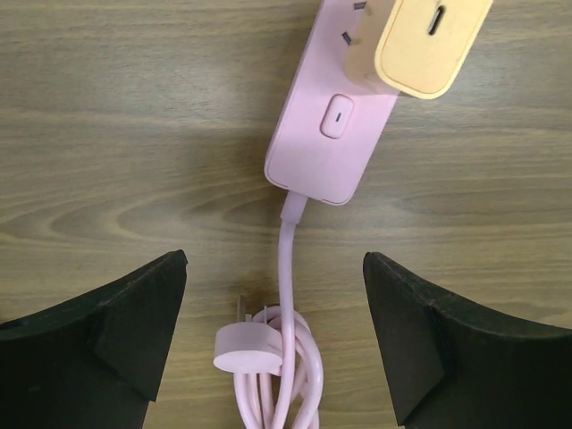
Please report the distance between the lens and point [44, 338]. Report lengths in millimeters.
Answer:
65 mm
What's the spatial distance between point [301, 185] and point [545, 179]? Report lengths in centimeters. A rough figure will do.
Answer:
15 cm
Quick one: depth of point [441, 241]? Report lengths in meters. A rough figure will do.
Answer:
0.21 m
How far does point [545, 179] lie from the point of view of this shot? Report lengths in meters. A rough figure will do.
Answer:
0.20 m
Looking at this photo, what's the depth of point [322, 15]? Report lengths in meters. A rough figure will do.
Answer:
0.14 m
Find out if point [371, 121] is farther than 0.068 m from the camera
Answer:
Yes
